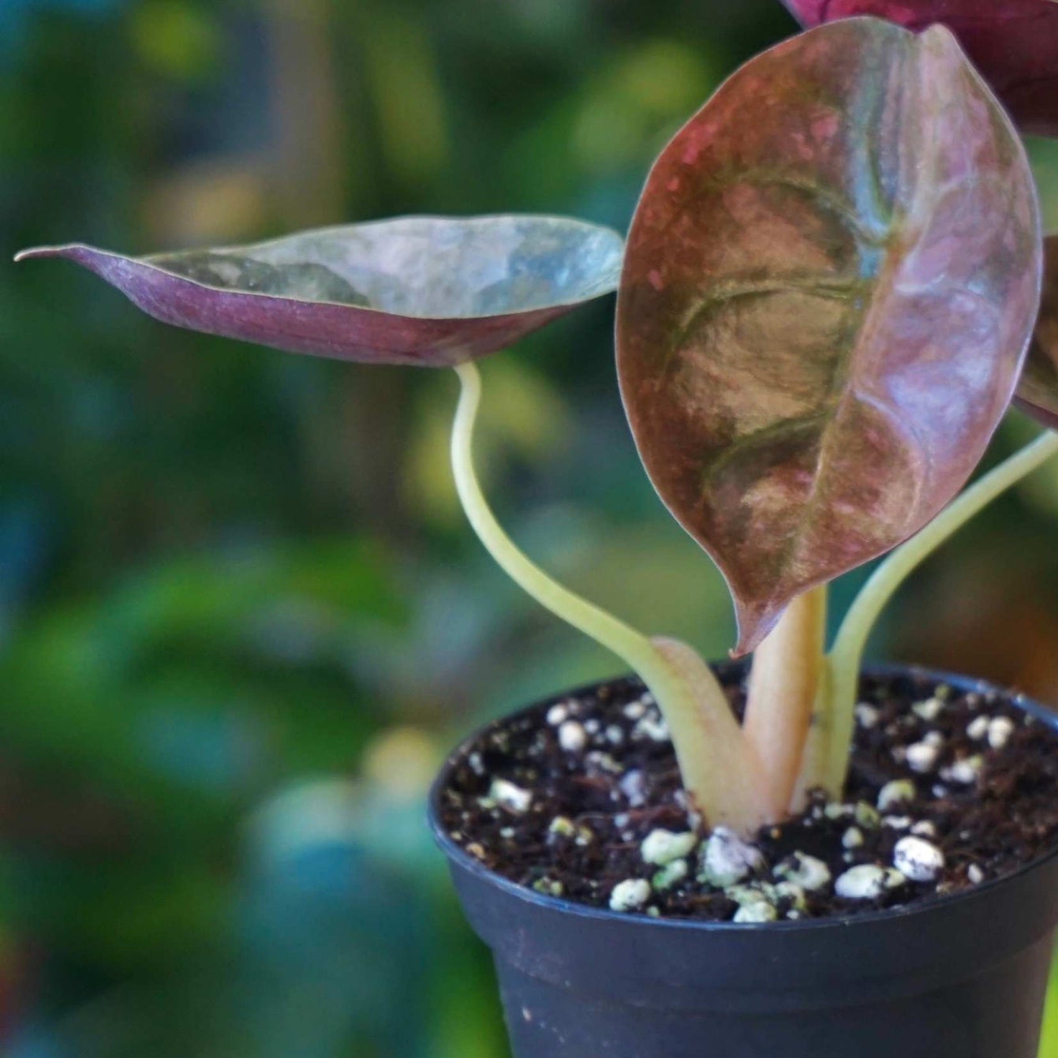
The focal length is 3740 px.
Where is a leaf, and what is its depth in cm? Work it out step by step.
Location: (825, 304)
Opposite edges: (738, 646), (896, 28)
Size in pixels = √((896 − 738)² + (646 − 28)²) = 638 px
Real size ≈ 8.8 cm
Depth = focal length × real size ÷ size in pixels = 3740 × 8.8 ÷ 638 = 51.6 cm
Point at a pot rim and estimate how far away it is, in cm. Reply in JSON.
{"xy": [785, 925], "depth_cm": 52.5}
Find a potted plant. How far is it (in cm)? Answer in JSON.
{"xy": [804, 790], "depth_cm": 57.7}
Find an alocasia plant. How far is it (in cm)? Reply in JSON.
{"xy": [847, 323], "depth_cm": 52.2}
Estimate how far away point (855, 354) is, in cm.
51.8
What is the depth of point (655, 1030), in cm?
54.2
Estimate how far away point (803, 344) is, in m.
0.520
